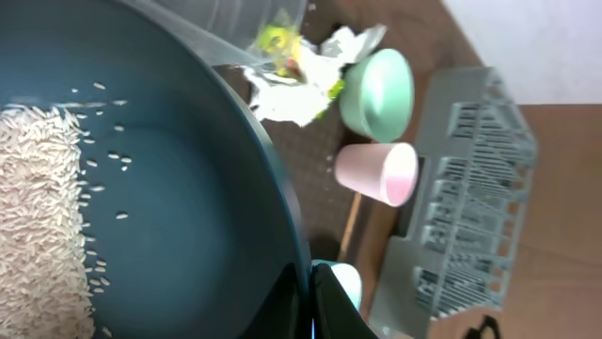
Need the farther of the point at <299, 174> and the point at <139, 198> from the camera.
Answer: point at <299, 174>
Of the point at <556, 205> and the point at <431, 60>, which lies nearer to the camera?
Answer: point at <431, 60>
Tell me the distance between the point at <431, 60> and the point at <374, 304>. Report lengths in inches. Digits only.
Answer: 17.7
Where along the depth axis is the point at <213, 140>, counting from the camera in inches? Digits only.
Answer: 4.5
